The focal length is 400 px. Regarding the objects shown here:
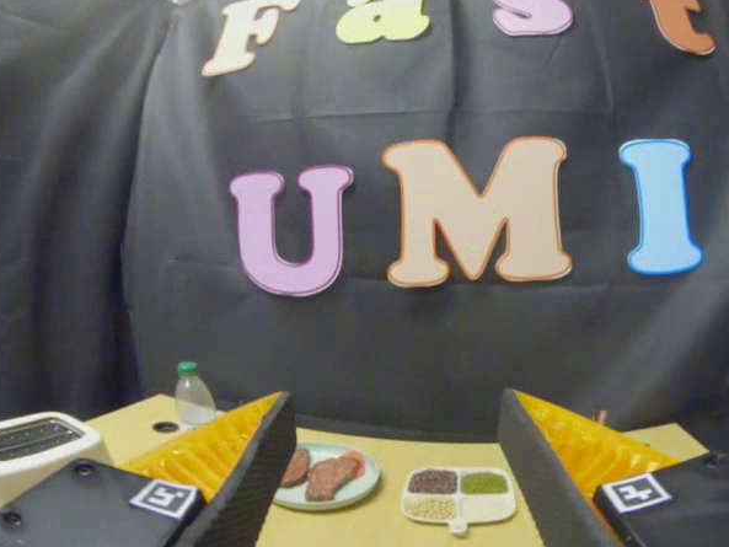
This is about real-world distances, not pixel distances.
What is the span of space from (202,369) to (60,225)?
1.778 feet

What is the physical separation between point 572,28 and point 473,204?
1.654 feet

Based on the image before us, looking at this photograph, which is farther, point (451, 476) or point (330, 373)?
point (330, 373)

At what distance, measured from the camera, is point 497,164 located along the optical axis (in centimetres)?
69.3

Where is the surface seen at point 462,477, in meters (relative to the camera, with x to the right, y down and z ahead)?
(0.138, 0.361, 0.529)

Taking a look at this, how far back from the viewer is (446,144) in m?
0.722

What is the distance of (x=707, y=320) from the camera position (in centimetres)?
55.4

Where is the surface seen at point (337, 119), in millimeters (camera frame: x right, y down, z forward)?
(-63, -368, 790)

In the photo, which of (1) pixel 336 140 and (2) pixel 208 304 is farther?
(2) pixel 208 304

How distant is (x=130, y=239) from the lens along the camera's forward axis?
0.975 meters

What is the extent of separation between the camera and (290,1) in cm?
82.5

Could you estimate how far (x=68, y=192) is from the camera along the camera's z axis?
78.7 cm

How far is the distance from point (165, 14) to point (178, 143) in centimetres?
63.6

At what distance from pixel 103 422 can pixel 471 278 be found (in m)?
0.805

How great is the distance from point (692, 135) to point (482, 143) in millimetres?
440

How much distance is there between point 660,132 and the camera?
0.571 metres

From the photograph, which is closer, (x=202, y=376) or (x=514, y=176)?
(x=514, y=176)

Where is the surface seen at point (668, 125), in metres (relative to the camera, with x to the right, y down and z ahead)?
(0.581, -0.316, 0.563)

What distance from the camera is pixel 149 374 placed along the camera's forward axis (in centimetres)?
95.8

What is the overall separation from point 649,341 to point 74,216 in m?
1.310

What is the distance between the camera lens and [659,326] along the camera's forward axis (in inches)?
23.62
